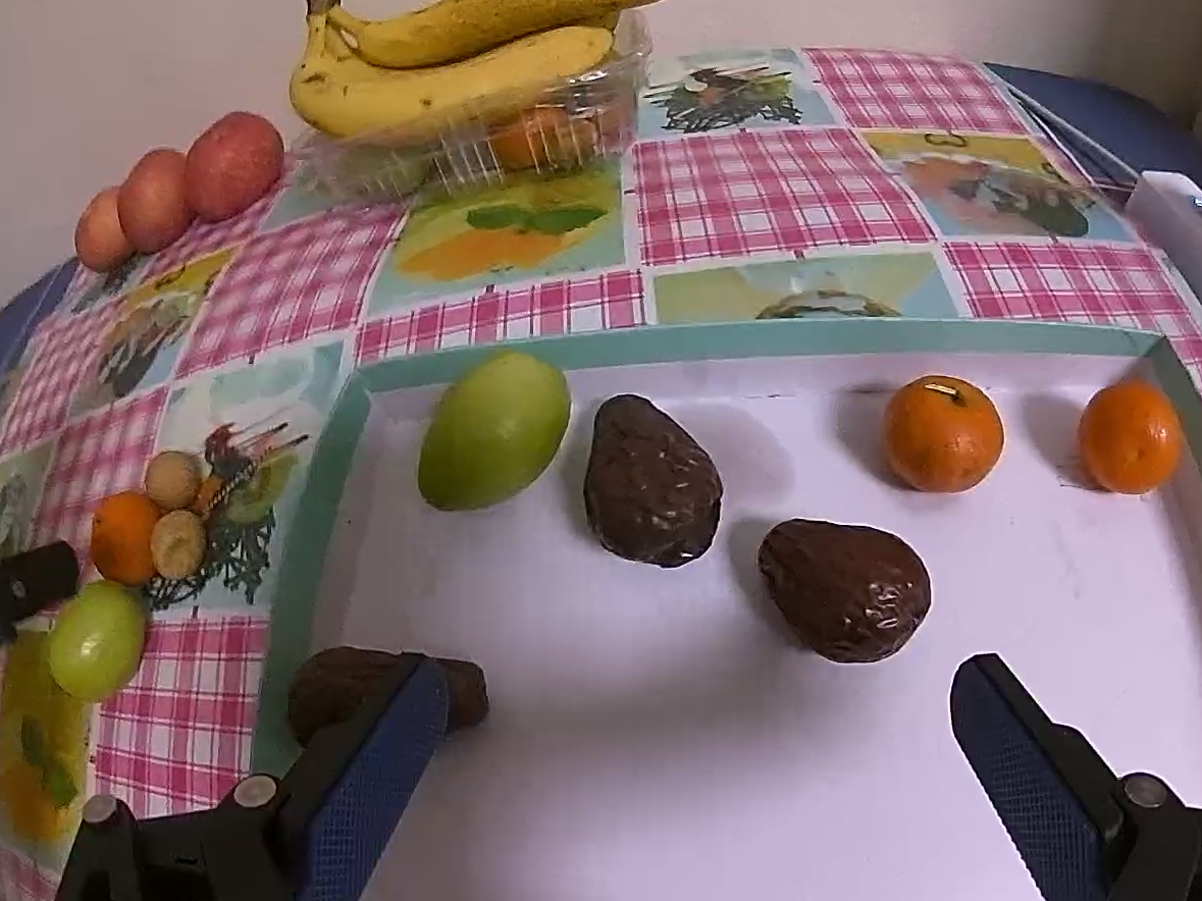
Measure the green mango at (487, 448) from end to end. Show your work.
Real span ≈ 4.9 cm
Endpoints: (460, 510), (530, 354)
Span in pixels = √((530 − 460)² + (510 − 354)²) = 171 px
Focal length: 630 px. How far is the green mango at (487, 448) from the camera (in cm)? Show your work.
Distance from the camera = focal length × real span ÷ span in pixels = 630 × 4.9 ÷ 171 = 18.1 cm
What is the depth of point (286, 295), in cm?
25.1
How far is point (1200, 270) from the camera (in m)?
0.222
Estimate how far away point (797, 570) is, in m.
0.150
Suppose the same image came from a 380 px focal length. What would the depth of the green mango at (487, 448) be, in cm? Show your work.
Distance from the camera = focal length × real span ÷ span in pixels = 380 × 4.9 ÷ 171 = 10.9 cm
